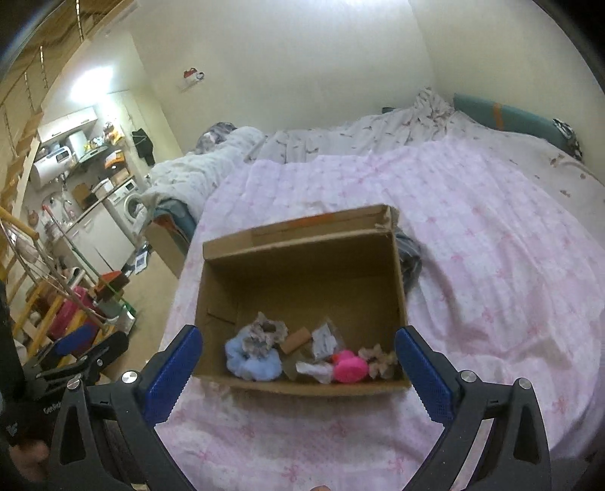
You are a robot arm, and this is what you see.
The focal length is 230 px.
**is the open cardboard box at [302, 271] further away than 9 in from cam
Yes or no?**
Yes

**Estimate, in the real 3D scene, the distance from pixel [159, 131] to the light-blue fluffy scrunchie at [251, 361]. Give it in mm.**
3873 mm

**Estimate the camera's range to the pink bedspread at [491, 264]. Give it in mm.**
305 mm

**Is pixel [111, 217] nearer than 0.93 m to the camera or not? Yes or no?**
No

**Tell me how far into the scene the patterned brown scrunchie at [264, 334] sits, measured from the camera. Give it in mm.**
326 mm

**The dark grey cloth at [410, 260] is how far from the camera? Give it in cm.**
34.2 cm

